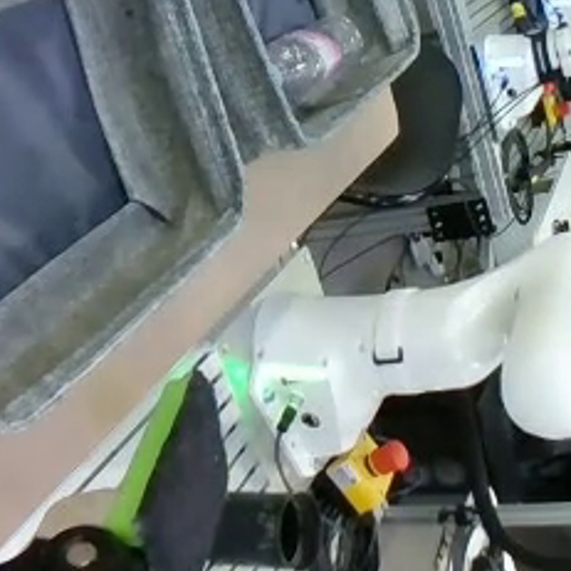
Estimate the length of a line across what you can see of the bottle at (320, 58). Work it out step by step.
Real size ≈ 5.6 cm
Edges: (307, 27), (331, 84)
Size in pixels = sqrt((331 - 307)^2 + (84 - 27)^2) = 62 px
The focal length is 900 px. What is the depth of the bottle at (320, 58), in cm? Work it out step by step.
Depth = focal length * real size / size in pixels = 900 * 5.6 / 62 = 81.3 cm
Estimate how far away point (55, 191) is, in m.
0.54
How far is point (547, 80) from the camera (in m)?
2.11
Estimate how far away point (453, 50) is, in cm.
192.5
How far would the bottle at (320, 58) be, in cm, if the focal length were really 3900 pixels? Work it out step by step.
Depth = focal length * real size / size in pixels = 3900 * 5.6 / 62 = 352.3 cm
